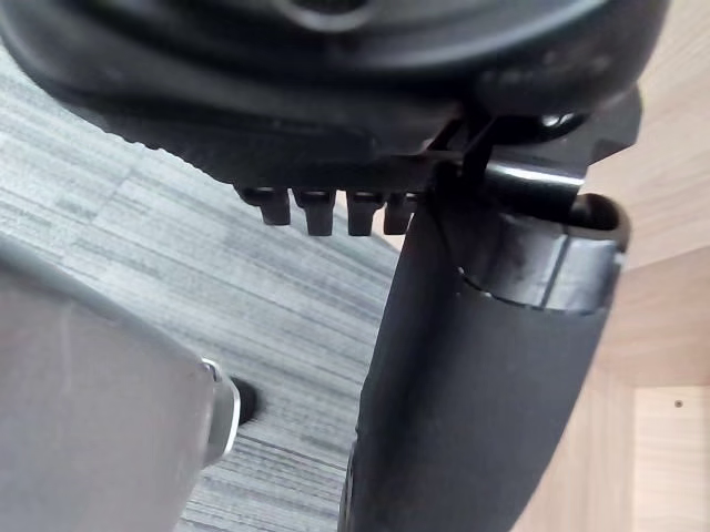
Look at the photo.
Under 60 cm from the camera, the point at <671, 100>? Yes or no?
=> yes
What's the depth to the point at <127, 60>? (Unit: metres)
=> 0.037 m
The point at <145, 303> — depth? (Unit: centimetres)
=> 45.2 cm
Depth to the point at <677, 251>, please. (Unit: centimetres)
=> 32.7 cm
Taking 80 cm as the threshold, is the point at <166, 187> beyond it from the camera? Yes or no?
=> no
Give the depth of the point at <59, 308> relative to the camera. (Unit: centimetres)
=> 8.7 cm
